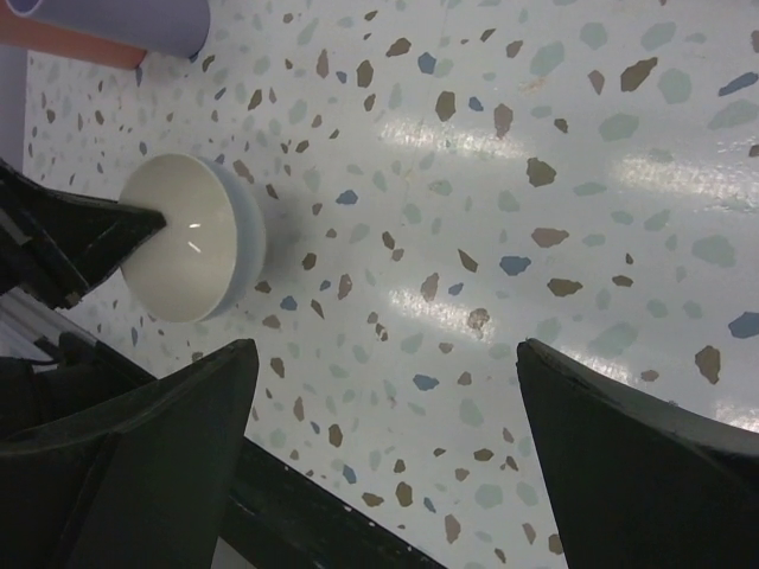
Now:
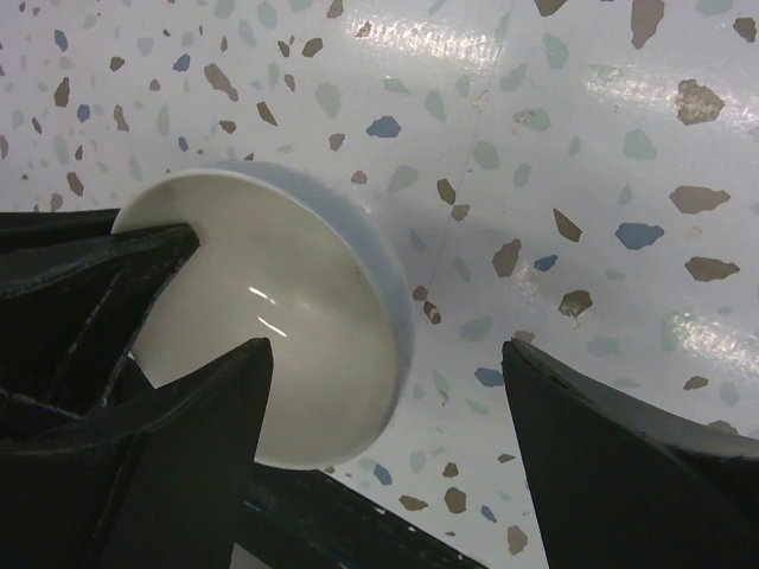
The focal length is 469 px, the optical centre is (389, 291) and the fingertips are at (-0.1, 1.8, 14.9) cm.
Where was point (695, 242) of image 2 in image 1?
[551, 267]
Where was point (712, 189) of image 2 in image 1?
[557, 229]
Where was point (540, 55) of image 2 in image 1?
[442, 145]
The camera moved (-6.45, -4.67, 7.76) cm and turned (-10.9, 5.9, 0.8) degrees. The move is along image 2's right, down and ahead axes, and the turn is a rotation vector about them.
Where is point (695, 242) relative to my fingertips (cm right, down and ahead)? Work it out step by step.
Match in image 1: (551, 267)
Lens distortion: small
With the camera's turn undone = (551, 267) rotated by (10.9, -5.9, -0.8) degrees = (501, 176)
Parallax in x = 501 - 695 = -194 px
Pixels from centre = 501 - 389 = 112 px
Depth = (focal length * move right - pixels from centre * move ahead) / parallax = (469 * (-6.45) - 112 * 7.76) / (-194) = (-3025.05 - 869.12) / (-194) = -3894.17 / (-194) = 20.1 cm
Right of the camera ≈ 13.3 cm
Down from the camera ≈ -2.2 cm
Offset = (right, down, depth) - fingertips = (13.3, -2.2, 20.1) - (-0.1, 1.8, 14.9) = (13.4, -4.0, 5.2) cm
Would the fingertips close on that exact spot? no
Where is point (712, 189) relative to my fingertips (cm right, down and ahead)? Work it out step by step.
Match in image 1: (557, 229)
Lens distortion: small
With the camera's turn undone = (557, 229) rotated by (10.9, -5.9, -0.8) degrees = (509, 136)
Parallax in x = 509 - 712 = -203 px
Pixels from centre = 509 - 389 = 120 px
Depth = (focal length * move right - pixels from centre * move ahead) / parallax = (469 * (-6.45) - 120 * 7.76) / (-203) = (-3025.05 - 931.2) / (-203) = -3956.25 / (-203) = 19.5 cm
Right of the camera ≈ 13.7 cm
Down from the camera ≈ -4.3 cm
Offset = (right, down, depth) - fingertips = (13.7, -4.3, 19.5) - (-0.1, 1.8, 14.9) = (13.8, -6.1, 4.6) cm
Would the fingertips close on that exact spot? no
